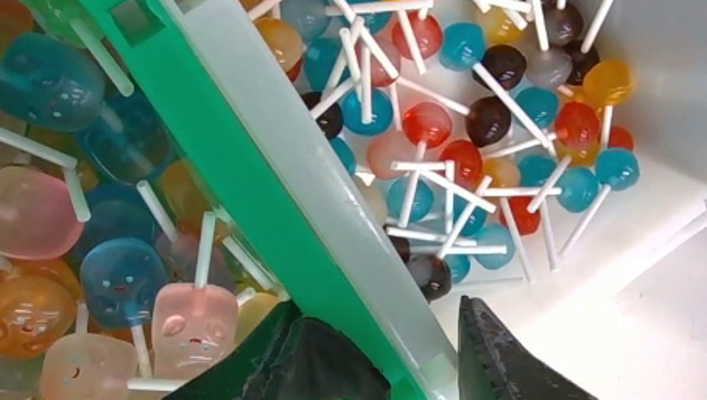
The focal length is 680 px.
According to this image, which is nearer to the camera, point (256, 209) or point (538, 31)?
point (256, 209)

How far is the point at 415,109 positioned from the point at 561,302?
0.236ft

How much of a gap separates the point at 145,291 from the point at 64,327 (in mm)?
21

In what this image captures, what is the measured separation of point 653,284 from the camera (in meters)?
0.255

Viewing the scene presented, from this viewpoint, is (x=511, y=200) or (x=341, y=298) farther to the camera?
(x=511, y=200)

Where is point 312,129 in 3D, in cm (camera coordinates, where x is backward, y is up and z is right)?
(-11.7, 1.2, -0.7)

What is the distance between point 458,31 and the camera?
0.632ft

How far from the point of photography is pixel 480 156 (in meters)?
0.201

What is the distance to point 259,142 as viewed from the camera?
11.6 cm

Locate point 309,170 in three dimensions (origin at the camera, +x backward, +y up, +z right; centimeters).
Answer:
(-12.0, 0.4, -0.8)

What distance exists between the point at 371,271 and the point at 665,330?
0.627ft

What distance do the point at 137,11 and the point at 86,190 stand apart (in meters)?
0.072

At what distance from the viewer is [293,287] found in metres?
0.125

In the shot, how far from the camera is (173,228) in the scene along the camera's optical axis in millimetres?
165

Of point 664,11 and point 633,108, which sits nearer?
point 664,11

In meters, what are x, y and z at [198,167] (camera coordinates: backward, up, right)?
(-0.114, 0.005, -0.026)

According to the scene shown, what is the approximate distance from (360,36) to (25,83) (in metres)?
0.080

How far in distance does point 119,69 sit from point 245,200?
0.051 metres

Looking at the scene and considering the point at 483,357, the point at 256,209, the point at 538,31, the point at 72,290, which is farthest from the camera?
the point at 538,31

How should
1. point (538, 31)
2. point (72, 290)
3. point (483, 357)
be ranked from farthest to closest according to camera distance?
point (538, 31) > point (72, 290) > point (483, 357)

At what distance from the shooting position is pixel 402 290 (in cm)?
13.0

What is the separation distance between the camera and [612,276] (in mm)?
192

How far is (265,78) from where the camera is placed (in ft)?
0.372
